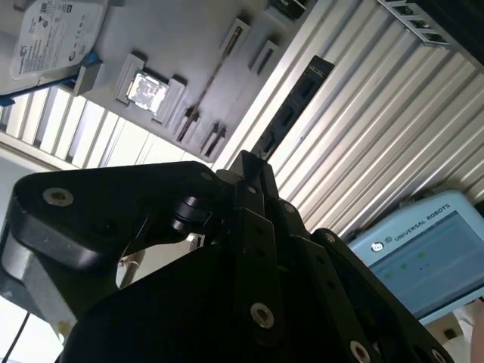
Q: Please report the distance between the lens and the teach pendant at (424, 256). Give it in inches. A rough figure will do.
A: 16 in.
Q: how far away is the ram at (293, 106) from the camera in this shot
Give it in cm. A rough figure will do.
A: 14 cm.
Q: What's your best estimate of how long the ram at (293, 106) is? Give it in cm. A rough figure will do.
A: 5 cm.
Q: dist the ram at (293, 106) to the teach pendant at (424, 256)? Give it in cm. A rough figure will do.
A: 39 cm.
